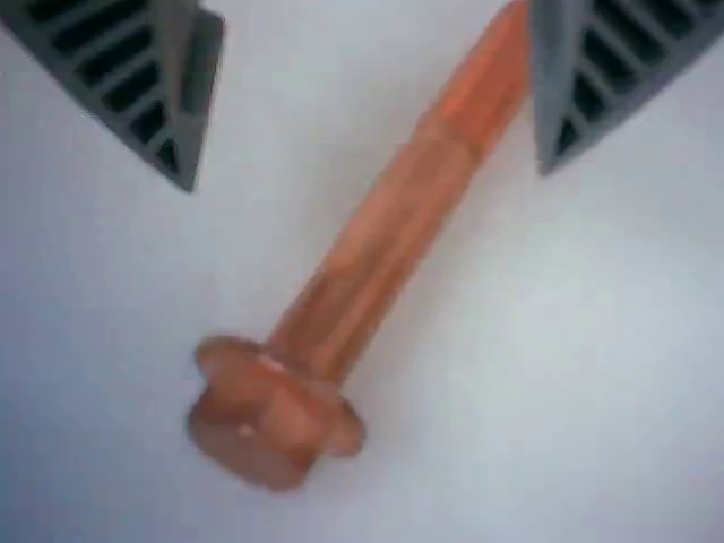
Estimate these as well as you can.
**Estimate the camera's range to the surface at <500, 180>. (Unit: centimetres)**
About 15.0 cm

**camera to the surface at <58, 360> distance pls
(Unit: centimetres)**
About 18.9 cm

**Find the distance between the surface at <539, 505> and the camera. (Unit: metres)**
About 0.187 m

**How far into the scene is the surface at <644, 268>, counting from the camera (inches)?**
About 6.0 in

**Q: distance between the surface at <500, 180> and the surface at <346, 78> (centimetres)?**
About 5.5 cm

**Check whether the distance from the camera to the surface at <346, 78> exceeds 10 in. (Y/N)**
N

